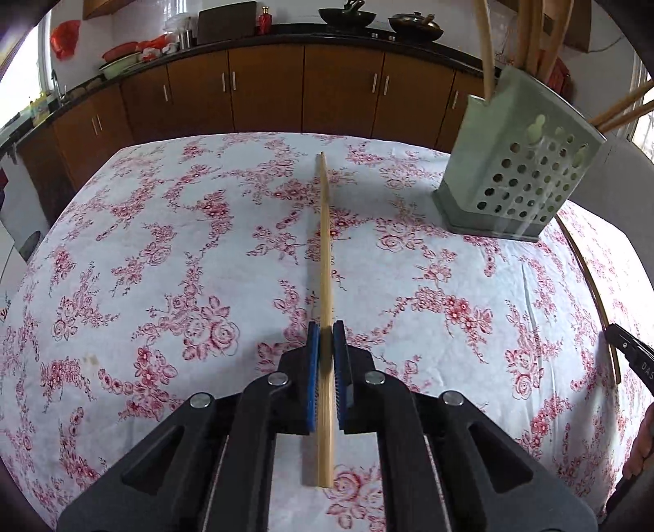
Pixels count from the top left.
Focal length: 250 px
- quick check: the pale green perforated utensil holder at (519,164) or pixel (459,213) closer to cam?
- The pale green perforated utensil holder at (519,164)
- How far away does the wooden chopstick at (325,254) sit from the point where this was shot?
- Around 15.6 cm
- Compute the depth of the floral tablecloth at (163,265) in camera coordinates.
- Around 14.7 cm
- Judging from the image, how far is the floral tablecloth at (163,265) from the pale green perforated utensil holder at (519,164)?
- Around 26.0 cm
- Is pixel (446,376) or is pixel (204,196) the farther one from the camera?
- Pixel (204,196)
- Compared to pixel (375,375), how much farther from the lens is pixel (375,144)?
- Around 18.5 cm
